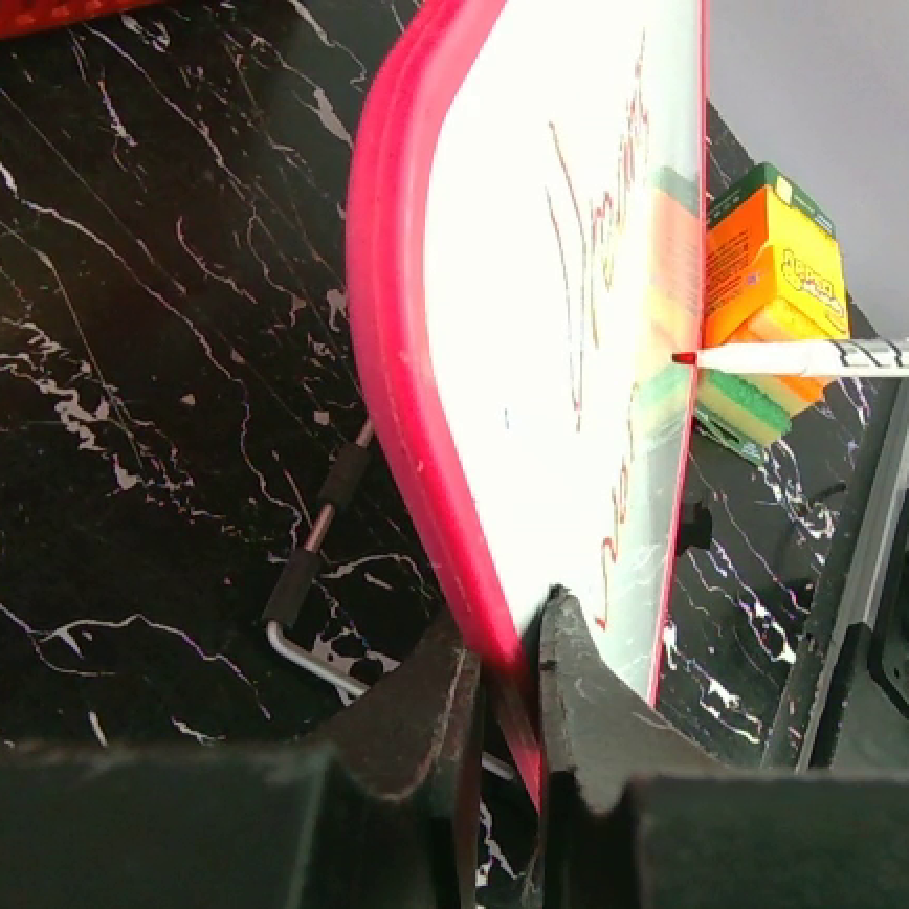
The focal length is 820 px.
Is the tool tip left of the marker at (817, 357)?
Yes.
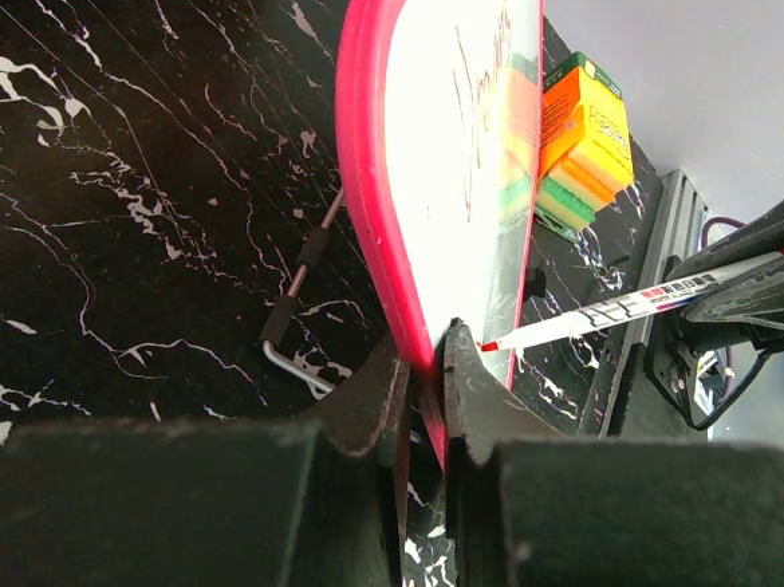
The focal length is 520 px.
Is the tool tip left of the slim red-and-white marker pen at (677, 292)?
Yes.
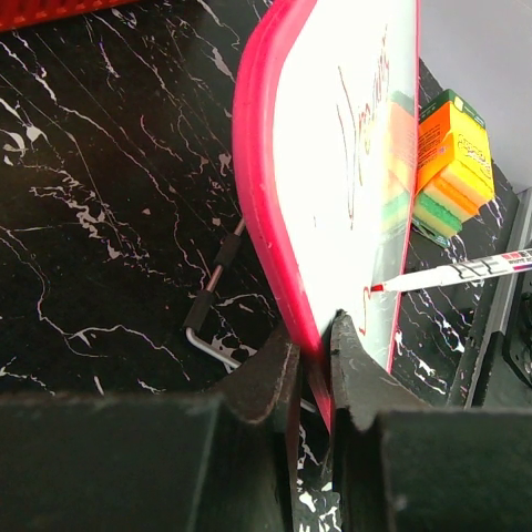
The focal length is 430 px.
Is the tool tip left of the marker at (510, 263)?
Yes.
